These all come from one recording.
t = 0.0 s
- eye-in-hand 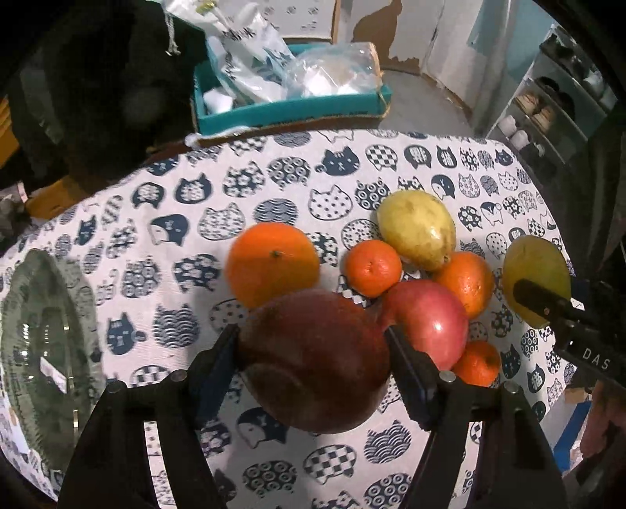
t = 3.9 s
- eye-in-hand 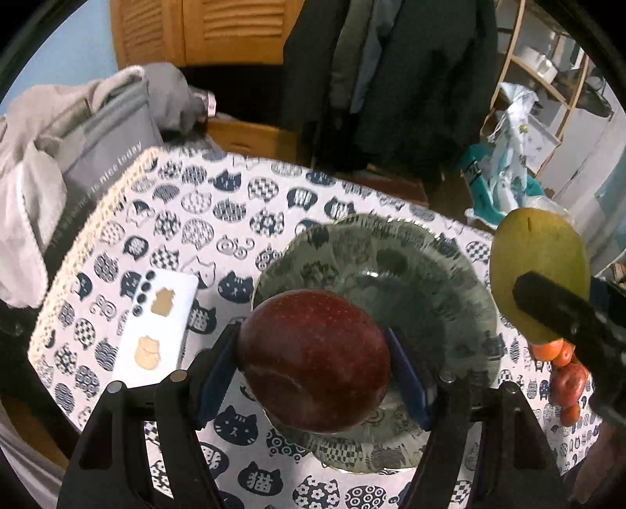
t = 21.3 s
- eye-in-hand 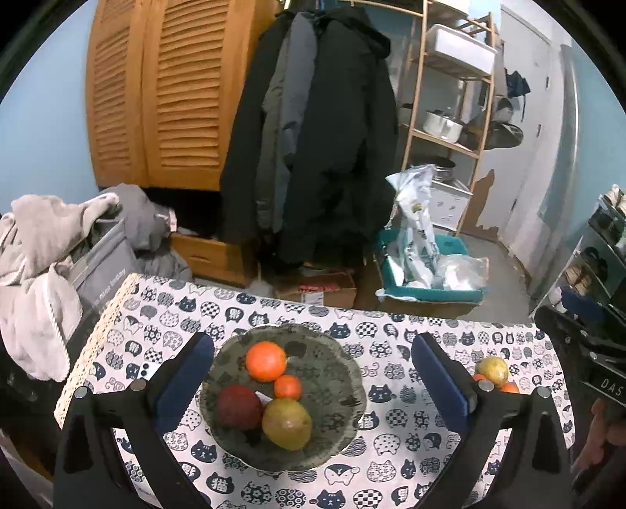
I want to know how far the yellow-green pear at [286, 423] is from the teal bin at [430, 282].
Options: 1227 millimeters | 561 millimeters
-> 561 millimeters
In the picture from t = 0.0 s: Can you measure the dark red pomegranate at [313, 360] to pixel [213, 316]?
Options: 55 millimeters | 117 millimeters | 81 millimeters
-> 117 millimeters
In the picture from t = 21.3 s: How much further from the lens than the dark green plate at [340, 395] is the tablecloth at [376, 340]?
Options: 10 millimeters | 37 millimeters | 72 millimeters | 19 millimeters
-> 72 millimeters
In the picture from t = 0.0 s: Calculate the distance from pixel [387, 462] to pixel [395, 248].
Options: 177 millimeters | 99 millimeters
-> 177 millimeters
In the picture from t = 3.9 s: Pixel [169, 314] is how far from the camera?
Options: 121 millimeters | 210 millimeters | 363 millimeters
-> 210 millimeters
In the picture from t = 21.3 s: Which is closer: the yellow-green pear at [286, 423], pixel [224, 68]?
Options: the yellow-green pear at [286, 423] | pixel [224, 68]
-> the yellow-green pear at [286, 423]
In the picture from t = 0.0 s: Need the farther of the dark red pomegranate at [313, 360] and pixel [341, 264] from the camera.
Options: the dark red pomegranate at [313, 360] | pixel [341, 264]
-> pixel [341, 264]
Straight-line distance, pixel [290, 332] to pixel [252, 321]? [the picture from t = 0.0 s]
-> 20 millimeters
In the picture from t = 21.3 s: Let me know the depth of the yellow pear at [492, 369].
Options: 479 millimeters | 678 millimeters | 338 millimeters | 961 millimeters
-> 338 millimeters
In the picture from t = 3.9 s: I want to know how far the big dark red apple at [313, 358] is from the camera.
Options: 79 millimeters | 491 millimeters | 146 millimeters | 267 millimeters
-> 79 millimeters
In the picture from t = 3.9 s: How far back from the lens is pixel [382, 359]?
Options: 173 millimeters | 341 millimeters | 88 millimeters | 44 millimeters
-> 88 millimeters
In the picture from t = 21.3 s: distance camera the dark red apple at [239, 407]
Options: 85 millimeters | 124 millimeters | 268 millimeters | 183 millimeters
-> 268 millimeters
